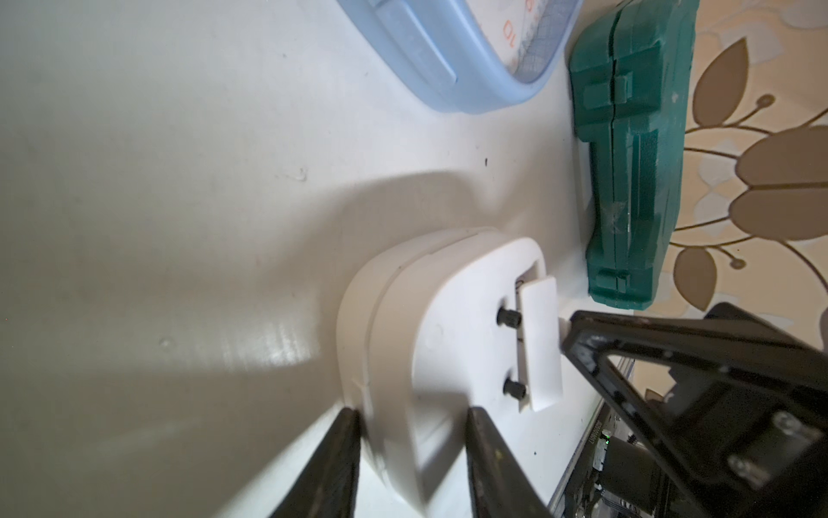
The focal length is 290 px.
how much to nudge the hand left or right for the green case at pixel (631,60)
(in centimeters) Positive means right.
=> +14.4
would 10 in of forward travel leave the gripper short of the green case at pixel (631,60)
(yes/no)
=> No
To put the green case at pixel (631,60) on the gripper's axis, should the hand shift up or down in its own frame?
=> up
